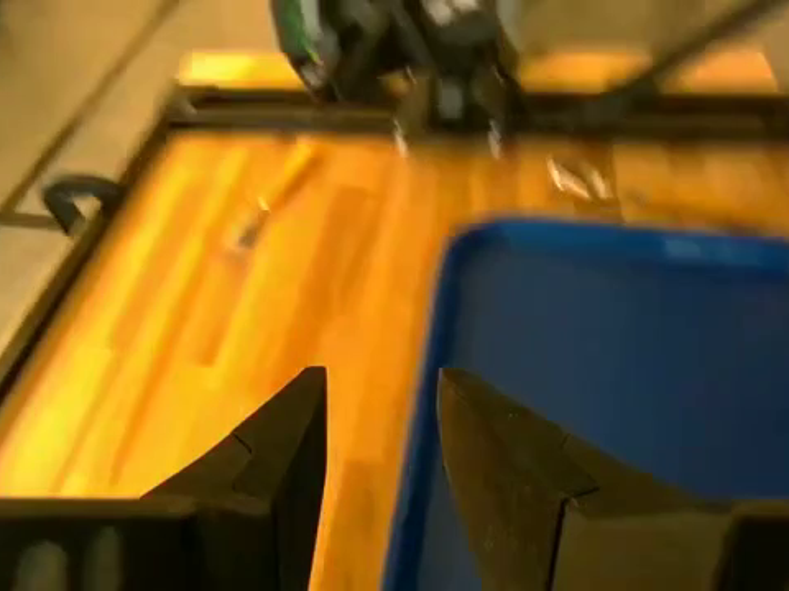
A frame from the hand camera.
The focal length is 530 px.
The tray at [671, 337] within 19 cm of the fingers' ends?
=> no
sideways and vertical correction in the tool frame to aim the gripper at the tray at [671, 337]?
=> right 26.3 cm, then down 12.3 cm
